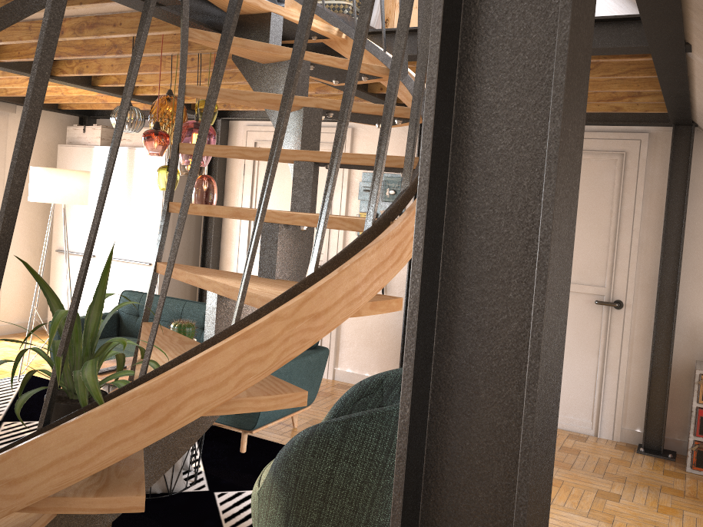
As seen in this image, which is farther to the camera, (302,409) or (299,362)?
(302,409)

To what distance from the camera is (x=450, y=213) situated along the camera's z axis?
29.1 inches

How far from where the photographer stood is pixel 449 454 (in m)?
0.75

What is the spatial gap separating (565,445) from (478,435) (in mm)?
4611

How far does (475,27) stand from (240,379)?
116 cm

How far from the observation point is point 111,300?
22.1 ft

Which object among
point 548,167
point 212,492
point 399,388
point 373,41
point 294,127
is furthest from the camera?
point 212,492

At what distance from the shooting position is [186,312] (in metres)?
5.18

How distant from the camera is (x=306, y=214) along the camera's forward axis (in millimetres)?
2216

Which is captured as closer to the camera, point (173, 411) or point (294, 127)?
point (173, 411)

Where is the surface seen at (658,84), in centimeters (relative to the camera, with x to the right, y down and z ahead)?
(171, -100, 378)

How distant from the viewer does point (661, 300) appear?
16.2 ft

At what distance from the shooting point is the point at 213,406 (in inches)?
64.8

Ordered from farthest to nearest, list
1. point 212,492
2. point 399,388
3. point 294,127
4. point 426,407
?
1. point 212,492
2. point 399,388
3. point 294,127
4. point 426,407

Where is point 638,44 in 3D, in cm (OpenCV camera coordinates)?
(120, -92, 283)

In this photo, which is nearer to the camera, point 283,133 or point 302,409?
point 283,133

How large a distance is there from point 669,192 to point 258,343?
162 inches

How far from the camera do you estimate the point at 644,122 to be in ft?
16.0

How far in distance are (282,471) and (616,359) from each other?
343cm

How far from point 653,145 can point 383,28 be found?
2.78 meters

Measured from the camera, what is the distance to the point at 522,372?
71 centimetres

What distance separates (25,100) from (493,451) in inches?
52.4

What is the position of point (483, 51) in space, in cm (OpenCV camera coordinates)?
(14, -22, 71)
